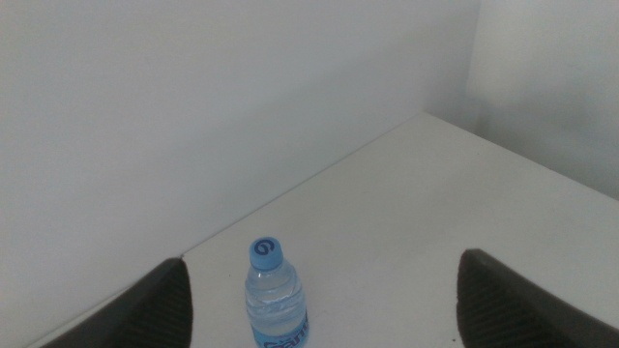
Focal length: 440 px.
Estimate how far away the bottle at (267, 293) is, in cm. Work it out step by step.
Real size ≈ 6.0 cm
Edge pixels: (245, 296), (303, 289)
Size in the image = √((303 − 245)² + (296 − 289)²) = 58 px
Depth = focal length × real size ÷ size in the image = 440 × 6.0 ÷ 58 = 45.5 cm
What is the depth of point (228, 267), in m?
0.652
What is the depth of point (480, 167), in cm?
76.2
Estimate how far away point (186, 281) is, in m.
0.115
